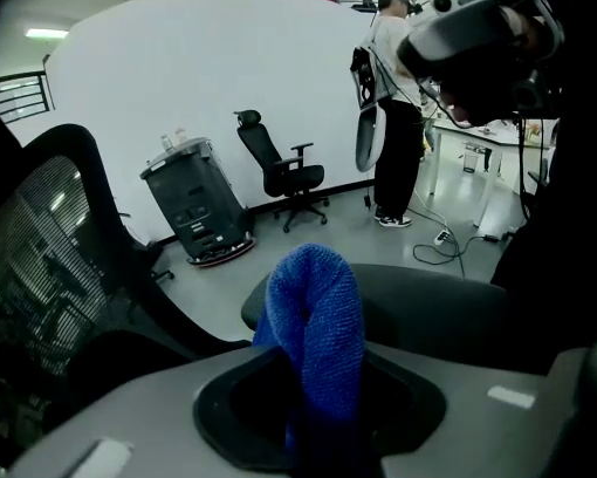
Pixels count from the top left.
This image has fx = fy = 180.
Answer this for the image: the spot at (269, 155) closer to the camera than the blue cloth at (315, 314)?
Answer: nope
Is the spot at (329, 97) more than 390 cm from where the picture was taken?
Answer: nope
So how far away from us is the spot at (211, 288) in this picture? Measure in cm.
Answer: Around 140.6 cm.
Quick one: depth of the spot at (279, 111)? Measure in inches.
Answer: The spot at (279, 111) sits about 63.6 in away.
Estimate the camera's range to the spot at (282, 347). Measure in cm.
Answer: Estimated at 7.3 cm.
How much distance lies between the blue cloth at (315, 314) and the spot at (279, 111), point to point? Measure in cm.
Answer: Looks like 204.3 cm.
